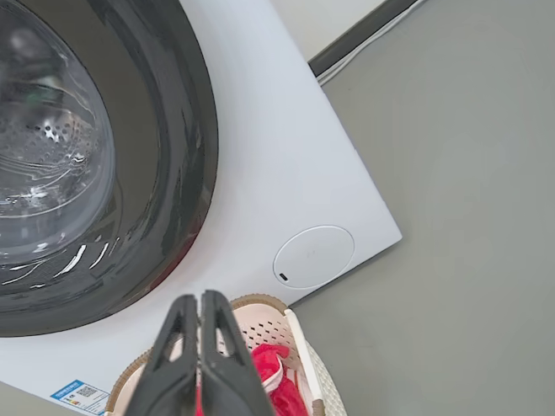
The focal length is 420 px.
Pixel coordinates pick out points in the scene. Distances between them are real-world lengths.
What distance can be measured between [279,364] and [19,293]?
343 millimetres

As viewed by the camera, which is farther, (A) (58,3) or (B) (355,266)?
(B) (355,266)

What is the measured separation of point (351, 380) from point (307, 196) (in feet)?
0.809

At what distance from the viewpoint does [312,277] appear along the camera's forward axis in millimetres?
640

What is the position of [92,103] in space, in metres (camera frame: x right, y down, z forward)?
(-0.185, -0.107, 0.409)

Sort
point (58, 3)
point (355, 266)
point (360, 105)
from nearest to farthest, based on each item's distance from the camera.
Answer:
point (58, 3) < point (355, 266) < point (360, 105)

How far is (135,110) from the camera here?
38.3cm

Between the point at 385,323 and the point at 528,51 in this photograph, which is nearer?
the point at 385,323

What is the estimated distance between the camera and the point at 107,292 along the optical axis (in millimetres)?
487

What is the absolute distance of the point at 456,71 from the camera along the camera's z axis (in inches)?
34.53

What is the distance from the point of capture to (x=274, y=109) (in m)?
0.460

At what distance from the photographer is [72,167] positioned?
0.461m

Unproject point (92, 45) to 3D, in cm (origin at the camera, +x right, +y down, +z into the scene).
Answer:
(-15.3, -13.5, 34.3)

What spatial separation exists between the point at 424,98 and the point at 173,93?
0.617 m

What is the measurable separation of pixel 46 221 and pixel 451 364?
0.516 m

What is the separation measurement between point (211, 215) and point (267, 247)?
0.101m

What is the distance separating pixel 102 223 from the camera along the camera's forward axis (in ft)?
1.510

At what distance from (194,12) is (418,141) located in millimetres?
525

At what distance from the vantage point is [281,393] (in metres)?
0.496

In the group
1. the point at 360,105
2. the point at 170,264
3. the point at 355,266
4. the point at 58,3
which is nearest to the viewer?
the point at 58,3

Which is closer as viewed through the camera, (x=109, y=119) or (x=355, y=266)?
(x=109, y=119)

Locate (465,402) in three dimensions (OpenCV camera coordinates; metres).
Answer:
(0.206, 0.215, 0.476)

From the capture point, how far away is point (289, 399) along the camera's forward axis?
0.495m
